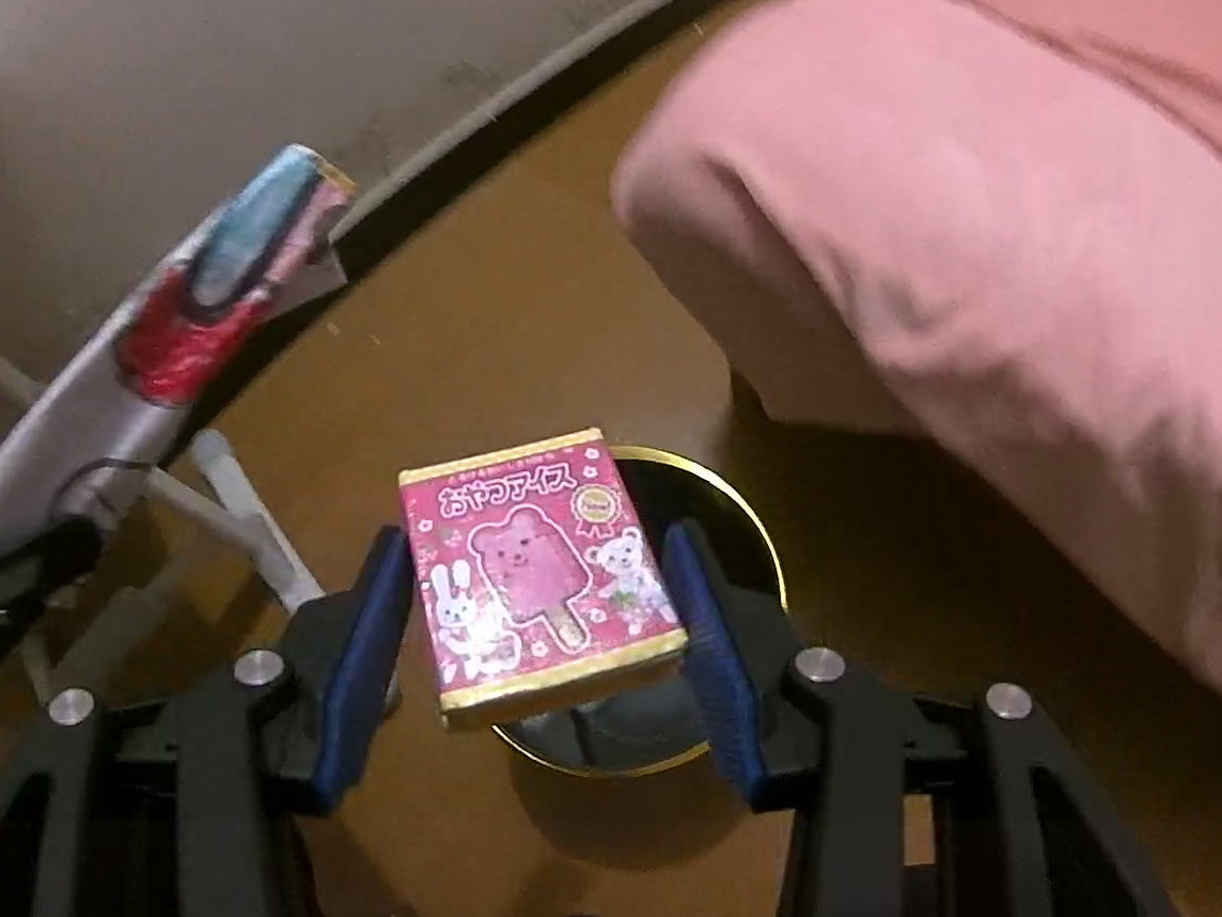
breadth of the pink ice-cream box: 0.037 m
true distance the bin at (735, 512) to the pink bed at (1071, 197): 0.305 m
